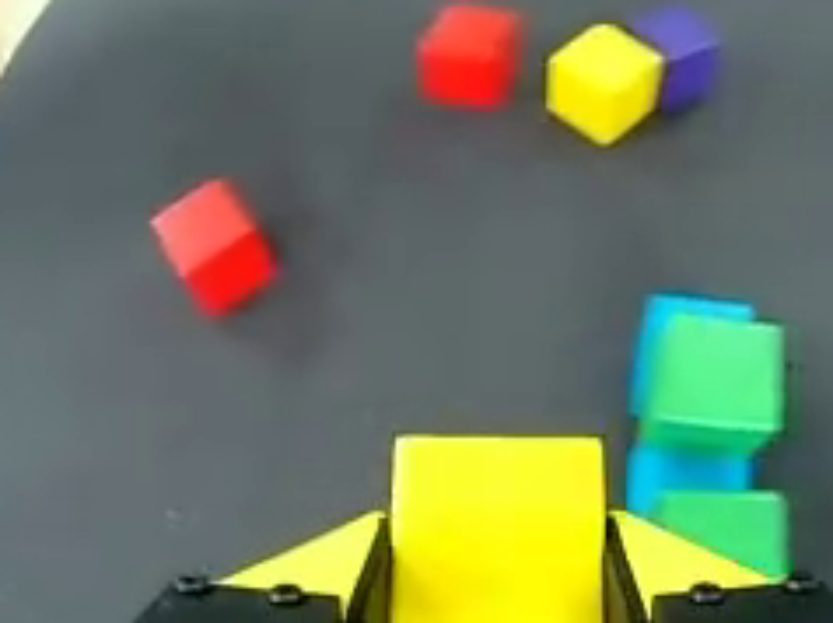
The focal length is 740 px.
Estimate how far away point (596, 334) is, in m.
0.249
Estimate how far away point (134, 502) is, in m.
0.214
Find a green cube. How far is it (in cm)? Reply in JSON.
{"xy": [729, 523], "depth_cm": 15.7}
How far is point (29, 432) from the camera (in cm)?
22.5
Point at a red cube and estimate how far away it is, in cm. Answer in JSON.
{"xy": [208, 236], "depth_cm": 23.6}
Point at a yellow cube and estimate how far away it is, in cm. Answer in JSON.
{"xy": [607, 78], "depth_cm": 27.3}
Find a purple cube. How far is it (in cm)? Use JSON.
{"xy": [677, 33], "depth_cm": 28.7}
